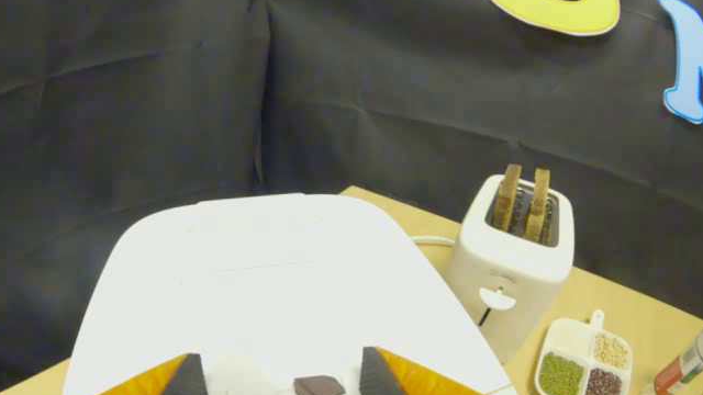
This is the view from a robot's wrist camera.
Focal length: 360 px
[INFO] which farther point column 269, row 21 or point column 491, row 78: point column 269, row 21
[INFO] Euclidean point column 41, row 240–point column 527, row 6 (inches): 40.1
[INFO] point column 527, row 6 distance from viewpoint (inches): 18.0
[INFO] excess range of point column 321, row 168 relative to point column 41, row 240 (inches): 12.2
